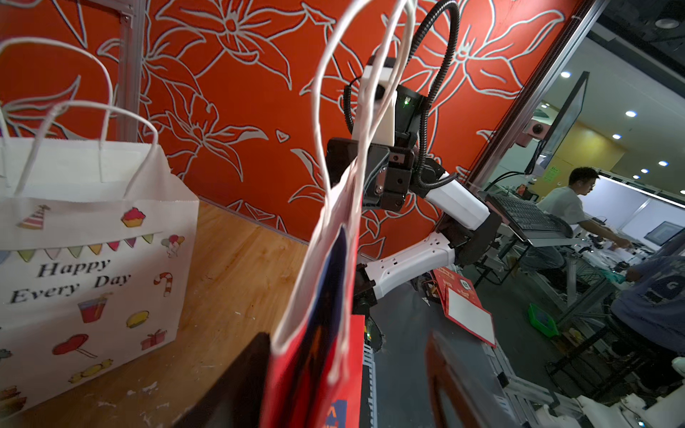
(1) In the left-right direction, how far is the bag at (x=98, y=213) from the fingers? Use centimetres.
Solution: 25.4 centimetres to the left
(2) Would the bag at (x=98, y=213) remain out ahead of the end effector after it moves 30 centimetres forward?
Solution: No
